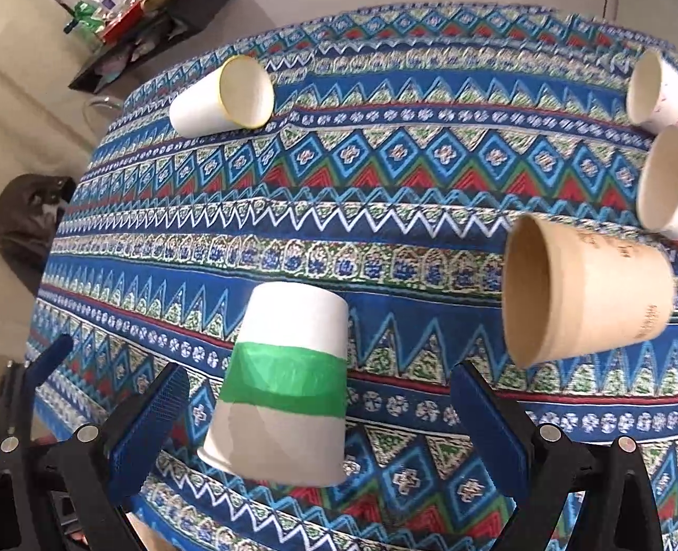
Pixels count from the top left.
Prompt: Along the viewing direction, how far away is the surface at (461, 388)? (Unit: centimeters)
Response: 10.3 centimeters

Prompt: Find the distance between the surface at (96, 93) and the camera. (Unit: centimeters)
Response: 83.8 centimeters

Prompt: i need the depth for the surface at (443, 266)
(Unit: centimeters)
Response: 18.6 centimeters

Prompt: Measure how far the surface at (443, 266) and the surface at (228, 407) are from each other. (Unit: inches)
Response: 5.5 inches

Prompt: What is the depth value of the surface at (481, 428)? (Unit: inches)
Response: 3.4 inches

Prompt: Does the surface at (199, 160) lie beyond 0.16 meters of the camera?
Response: yes

